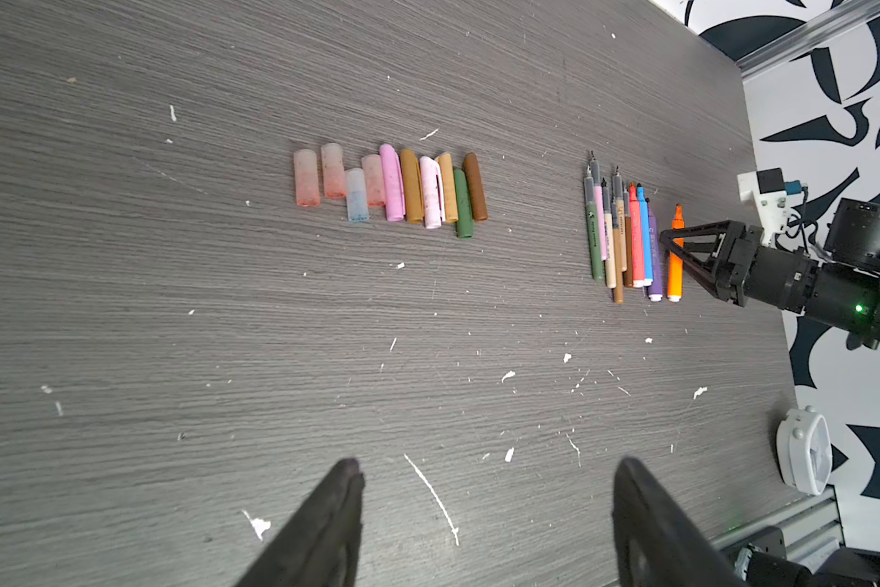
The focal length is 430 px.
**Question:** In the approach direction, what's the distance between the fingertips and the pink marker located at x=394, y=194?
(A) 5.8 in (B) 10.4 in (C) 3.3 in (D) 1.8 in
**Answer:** (B)

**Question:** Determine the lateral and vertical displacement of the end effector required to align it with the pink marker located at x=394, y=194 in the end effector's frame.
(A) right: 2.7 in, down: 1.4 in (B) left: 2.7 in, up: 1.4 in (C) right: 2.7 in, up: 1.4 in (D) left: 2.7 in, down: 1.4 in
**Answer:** (D)

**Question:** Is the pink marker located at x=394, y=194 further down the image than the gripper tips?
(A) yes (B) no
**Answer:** (B)

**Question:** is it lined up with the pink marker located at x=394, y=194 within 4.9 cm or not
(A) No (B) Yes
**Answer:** (A)

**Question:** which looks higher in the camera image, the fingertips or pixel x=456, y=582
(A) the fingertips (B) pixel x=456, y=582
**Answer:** (A)

